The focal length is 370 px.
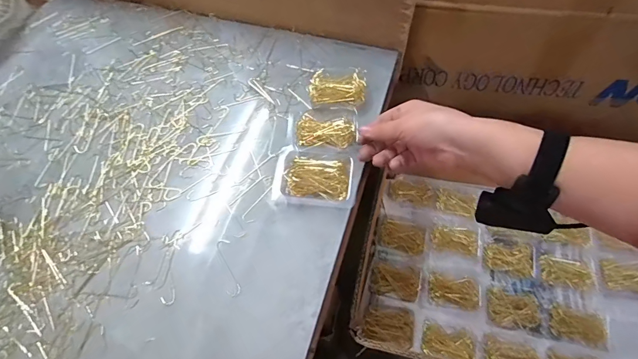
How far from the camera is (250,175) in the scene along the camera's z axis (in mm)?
445

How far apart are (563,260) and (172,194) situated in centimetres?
59.3

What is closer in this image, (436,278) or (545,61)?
(436,278)

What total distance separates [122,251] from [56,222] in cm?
9.5

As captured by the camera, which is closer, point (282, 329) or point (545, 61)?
point (282, 329)

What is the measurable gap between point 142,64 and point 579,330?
752 mm

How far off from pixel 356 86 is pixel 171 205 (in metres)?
0.271

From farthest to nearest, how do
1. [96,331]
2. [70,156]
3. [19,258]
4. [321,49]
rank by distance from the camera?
[321,49], [70,156], [19,258], [96,331]

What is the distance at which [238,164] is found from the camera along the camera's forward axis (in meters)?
0.454

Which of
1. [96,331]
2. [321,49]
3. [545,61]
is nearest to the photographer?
[96,331]

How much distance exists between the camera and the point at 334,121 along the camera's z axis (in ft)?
1.510

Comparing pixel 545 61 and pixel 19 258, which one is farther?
pixel 545 61

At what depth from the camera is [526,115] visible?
65.9cm

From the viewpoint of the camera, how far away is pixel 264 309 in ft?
1.215

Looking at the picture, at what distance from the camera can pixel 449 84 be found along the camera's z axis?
624 mm

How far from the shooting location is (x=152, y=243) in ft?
1.334

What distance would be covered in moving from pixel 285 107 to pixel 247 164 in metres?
0.098

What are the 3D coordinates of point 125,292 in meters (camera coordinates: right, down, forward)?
(-0.199, 0.117, 0.382)

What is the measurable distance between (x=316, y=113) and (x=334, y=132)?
45 mm

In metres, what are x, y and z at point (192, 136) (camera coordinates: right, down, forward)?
(-0.163, -0.055, 0.479)

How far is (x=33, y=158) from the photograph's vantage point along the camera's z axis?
0.473m

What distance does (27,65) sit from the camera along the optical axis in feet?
1.844

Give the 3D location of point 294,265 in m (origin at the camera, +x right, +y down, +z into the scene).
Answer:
(-0.026, 0.090, 0.388)
